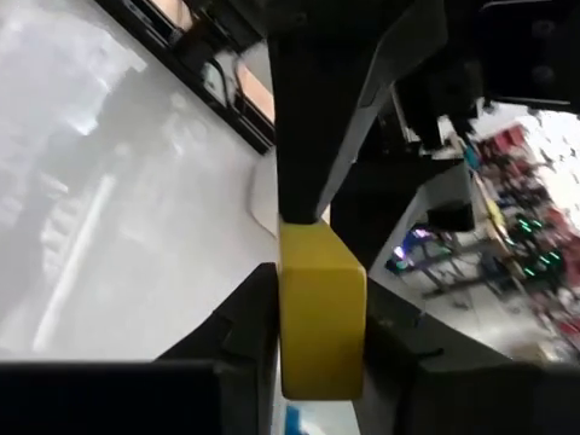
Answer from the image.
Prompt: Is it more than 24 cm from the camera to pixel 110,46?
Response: yes

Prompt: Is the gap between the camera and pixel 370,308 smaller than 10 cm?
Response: yes

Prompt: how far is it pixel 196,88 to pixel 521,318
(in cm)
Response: ~359.6 cm

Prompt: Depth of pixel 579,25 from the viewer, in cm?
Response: ~14.5 cm

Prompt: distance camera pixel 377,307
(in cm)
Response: ~7.9 cm

